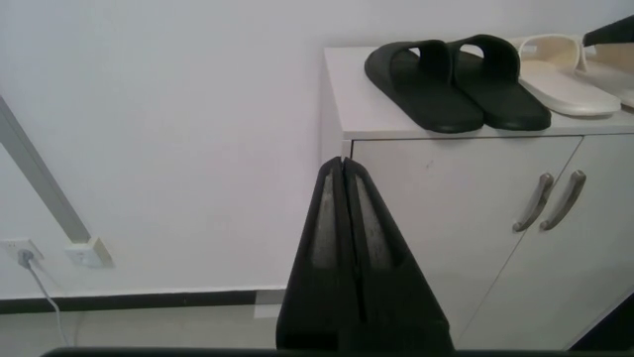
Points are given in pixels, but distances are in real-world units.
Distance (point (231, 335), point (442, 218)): 67.2 cm.
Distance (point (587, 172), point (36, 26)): 71.0 cm.
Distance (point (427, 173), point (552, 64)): 23.4 cm.
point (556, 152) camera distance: 31.3 cm.
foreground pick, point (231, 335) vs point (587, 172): Point (587, 172).
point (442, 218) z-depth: 35.6 cm.
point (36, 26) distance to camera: 43.8 cm.
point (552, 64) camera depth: 38.1 cm.
